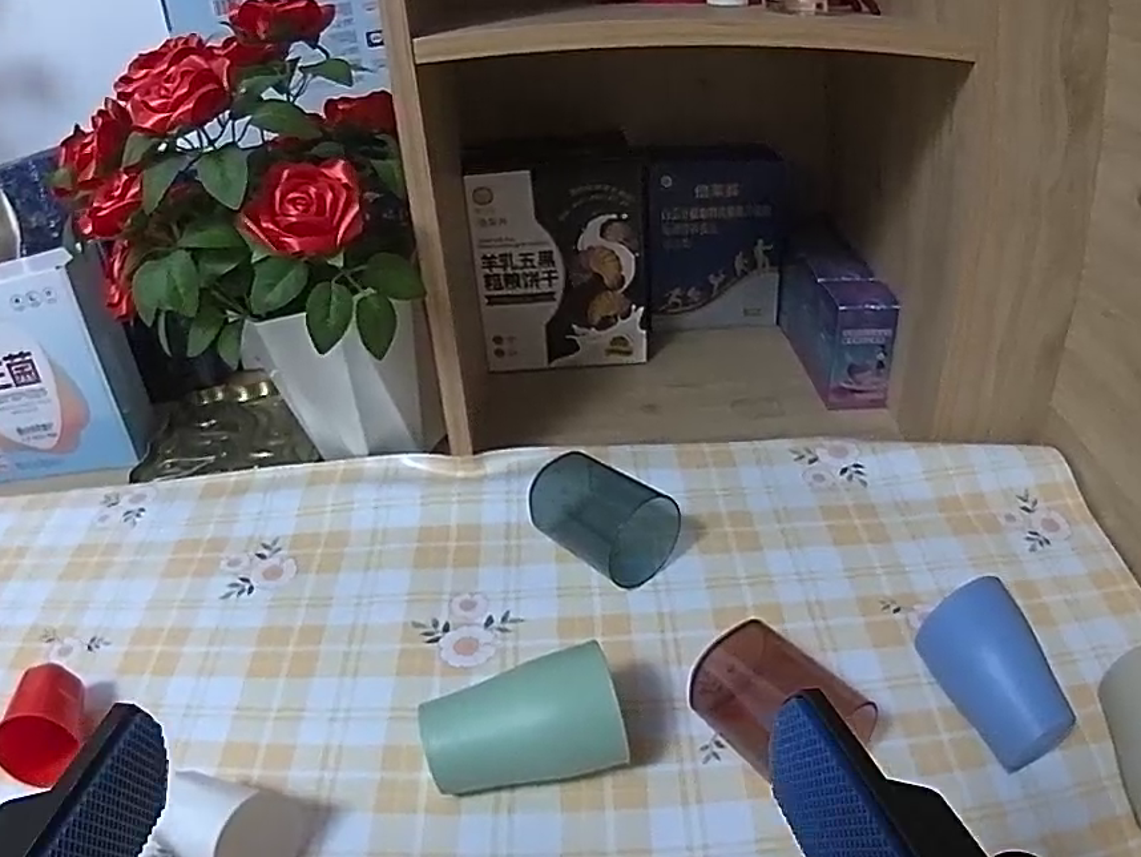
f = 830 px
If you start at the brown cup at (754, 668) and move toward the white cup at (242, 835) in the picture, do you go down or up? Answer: Down
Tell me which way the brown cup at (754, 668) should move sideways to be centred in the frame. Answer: Left
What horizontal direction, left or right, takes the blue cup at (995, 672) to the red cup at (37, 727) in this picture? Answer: Left
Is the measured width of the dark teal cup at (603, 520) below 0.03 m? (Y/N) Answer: N
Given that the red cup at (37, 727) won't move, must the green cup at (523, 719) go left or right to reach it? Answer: Left
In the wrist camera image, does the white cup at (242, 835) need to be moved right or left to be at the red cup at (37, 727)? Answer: Left
